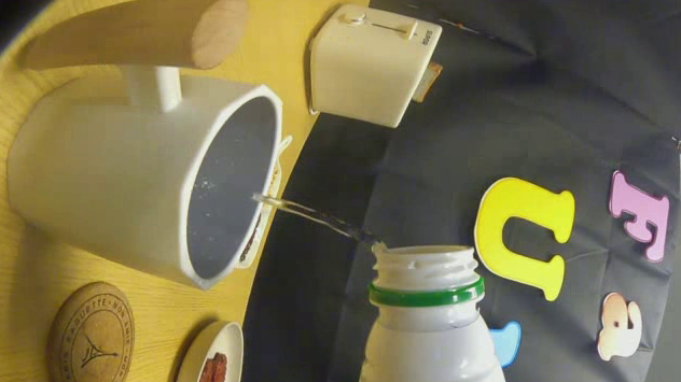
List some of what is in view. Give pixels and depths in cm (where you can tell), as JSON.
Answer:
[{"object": "white cup", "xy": [143, 178]}, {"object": "wooden handle", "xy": [148, 32]}, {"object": "thin clear stream", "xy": [309, 216]}, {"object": "round wooden coaster", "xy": [88, 347]}, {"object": "white toaster-like box", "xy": [372, 66], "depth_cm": 48.1}]

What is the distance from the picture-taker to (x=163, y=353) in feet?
0.877

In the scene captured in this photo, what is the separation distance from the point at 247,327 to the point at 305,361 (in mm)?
156

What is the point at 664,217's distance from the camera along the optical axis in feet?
3.171

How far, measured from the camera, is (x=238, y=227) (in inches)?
5.56

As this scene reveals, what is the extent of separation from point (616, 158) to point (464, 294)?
1.349 meters

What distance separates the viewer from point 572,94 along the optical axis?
1100 millimetres

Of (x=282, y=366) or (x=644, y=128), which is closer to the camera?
(x=282, y=366)

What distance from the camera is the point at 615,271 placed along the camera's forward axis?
2.774ft

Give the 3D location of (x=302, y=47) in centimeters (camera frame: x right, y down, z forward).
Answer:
(-7.0, -24.1, 47.6)

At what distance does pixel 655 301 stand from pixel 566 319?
0.479m

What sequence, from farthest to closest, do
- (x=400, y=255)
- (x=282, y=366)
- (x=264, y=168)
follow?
(x=282, y=366) → (x=264, y=168) → (x=400, y=255)

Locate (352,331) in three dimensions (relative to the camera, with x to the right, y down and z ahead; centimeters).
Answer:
(1.7, 35.2, 72.2)

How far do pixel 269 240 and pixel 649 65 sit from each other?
4.954ft

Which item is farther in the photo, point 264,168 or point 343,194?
point 343,194

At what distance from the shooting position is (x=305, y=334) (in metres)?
0.715

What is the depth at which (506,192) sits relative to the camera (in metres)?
0.892

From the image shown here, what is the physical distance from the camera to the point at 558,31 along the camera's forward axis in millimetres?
991
